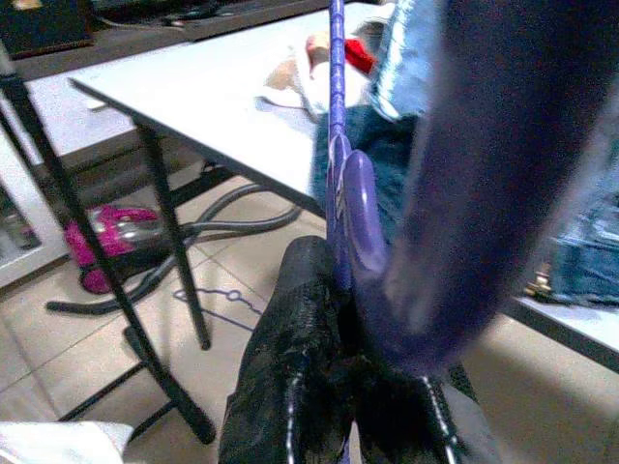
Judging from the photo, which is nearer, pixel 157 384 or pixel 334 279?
pixel 334 279

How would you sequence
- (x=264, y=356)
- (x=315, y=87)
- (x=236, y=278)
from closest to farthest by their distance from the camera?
1. (x=264, y=356)
2. (x=315, y=87)
3. (x=236, y=278)

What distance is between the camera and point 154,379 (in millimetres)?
915

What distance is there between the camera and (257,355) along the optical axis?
0.06 m

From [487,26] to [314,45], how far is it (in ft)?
1.32

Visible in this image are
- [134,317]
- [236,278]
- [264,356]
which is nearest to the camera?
[264,356]

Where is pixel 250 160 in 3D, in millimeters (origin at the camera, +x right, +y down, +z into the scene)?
(-52, -62, 359)

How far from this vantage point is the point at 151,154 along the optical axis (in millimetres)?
630

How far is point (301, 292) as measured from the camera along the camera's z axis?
0.07m

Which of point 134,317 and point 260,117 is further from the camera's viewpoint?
point 134,317

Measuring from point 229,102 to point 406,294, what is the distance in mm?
442

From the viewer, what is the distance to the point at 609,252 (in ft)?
0.71

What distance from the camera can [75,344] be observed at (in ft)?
3.28

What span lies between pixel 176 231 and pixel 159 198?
0.08 meters

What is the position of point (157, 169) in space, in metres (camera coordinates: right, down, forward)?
(-0.252, -0.099, 0.653)

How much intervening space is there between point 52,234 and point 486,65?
131.9cm

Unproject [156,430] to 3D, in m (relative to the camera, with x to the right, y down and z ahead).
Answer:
(-0.324, 0.432, 0.832)

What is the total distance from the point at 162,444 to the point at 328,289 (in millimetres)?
915

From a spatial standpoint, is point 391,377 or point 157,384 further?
point 157,384

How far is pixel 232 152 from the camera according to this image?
372 mm

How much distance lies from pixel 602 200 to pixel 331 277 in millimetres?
215

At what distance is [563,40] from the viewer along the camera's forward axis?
45 mm

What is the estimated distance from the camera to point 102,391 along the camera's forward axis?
0.89 metres
